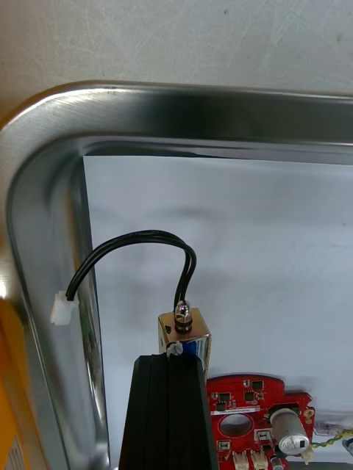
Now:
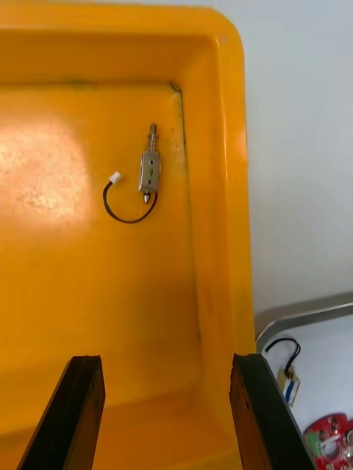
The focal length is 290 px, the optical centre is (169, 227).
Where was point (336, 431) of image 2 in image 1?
[254, 401]
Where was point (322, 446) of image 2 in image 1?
[219, 416]
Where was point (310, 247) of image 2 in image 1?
out of view
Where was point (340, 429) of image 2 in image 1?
[263, 400]
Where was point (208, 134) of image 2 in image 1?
out of view
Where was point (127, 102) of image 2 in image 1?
out of view
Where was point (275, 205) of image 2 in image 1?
out of view
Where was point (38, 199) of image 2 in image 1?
out of view
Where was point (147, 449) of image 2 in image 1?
out of view
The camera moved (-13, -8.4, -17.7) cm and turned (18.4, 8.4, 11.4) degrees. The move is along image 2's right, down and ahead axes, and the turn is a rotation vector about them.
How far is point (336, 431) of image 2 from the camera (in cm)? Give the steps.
Match in image 1: (254, 401)
Lens distortion: small
With the camera's turn undone = (254, 401) rotated by (-18.4, -8.4, -11.4) degrees = (277, 526)
Disparity in y = 526 - 431 = 95 px
Pixels from centre = 526 - 227 = 299 px
Depth = (focal length · move down - pixels from centre · move ahead) / disparity = (290 · (-8.4) - 299 · (-17.7)) / 95 = (-2436 - (-5292.3)) / 95 = 2856.3 / 95 = 30.1 cm
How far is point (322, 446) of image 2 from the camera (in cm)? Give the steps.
Match in image 1: (219, 416)
Lens distortion: too large to triangulate
Depth by eye ≈ 30.5 cm
